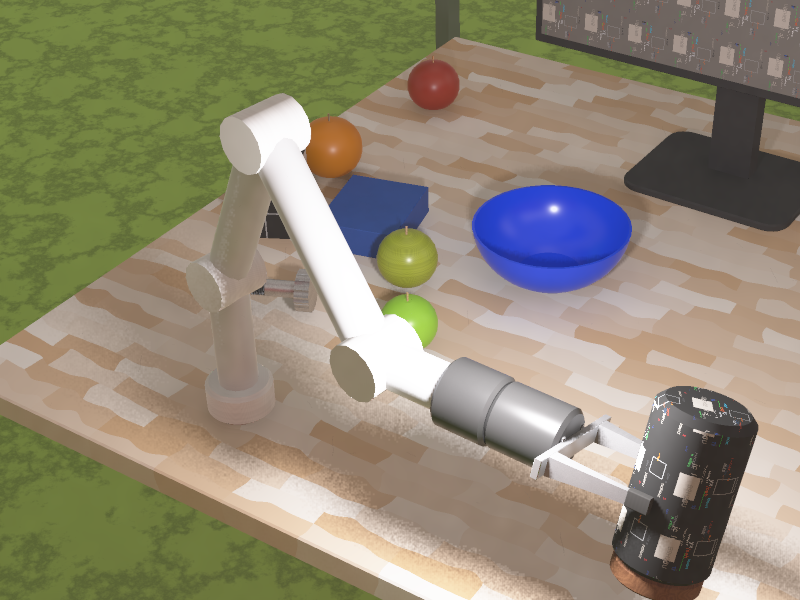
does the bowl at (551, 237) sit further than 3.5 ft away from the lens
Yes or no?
yes
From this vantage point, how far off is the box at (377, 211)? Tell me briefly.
5.4 ft from the camera.
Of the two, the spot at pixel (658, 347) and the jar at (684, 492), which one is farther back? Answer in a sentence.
The spot at pixel (658, 347), it's more distant.
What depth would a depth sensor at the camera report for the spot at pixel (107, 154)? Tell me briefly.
11.0 ft.
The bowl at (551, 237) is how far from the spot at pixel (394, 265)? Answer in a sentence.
It's about 0.7 ft.
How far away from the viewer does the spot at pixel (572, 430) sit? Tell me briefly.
Around 3.5 ft.
